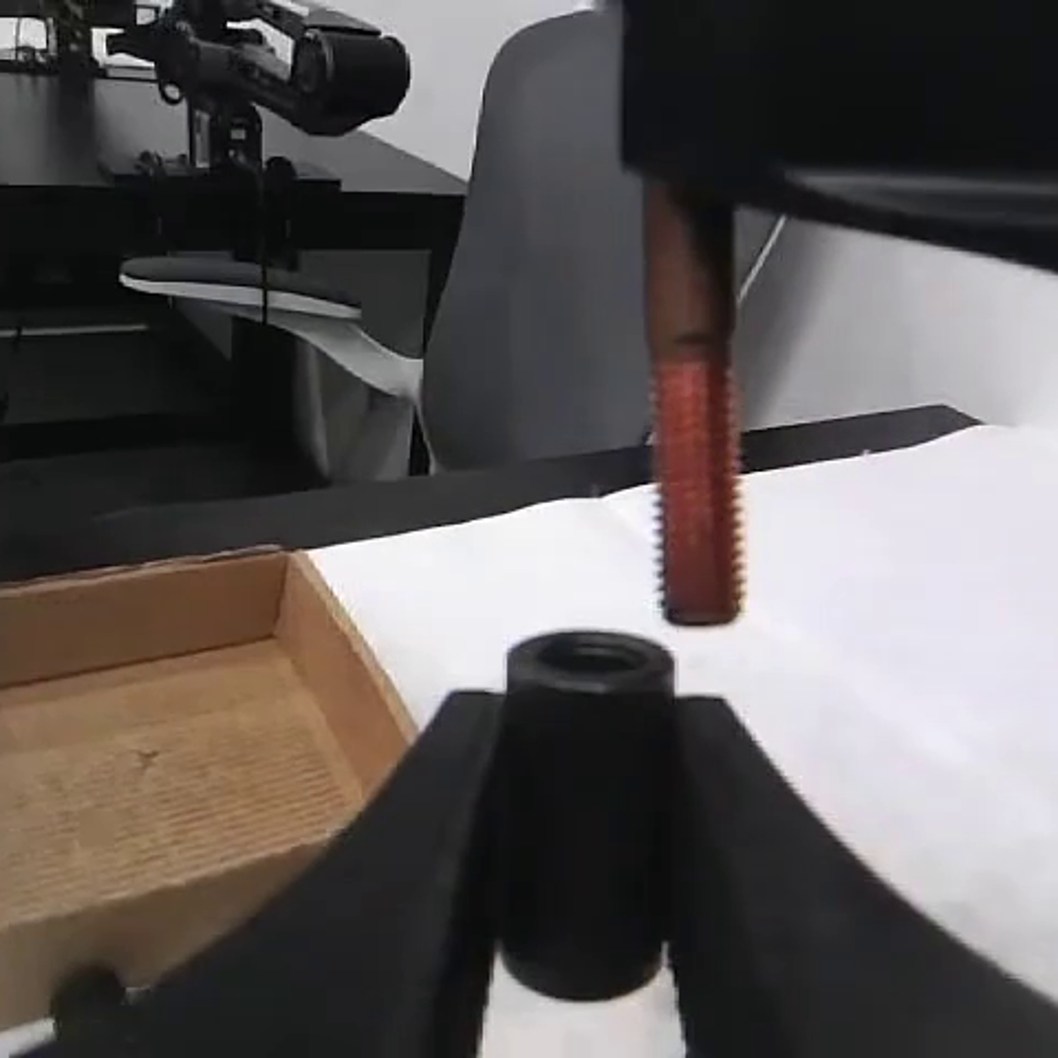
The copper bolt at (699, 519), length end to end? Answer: about 1.6 inches
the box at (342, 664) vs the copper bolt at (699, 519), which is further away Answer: the box
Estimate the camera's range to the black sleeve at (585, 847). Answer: about 4.1 inches
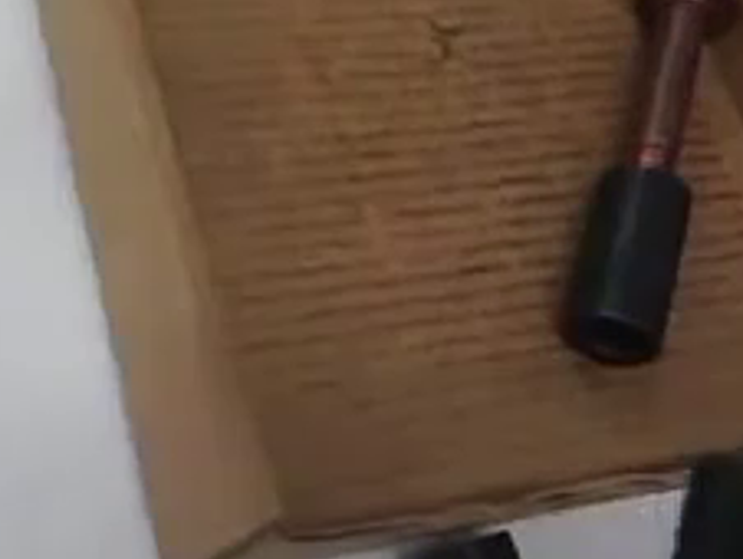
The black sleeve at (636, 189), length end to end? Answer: about 1.5 inches
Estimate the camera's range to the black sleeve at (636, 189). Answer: about 11.8 inches
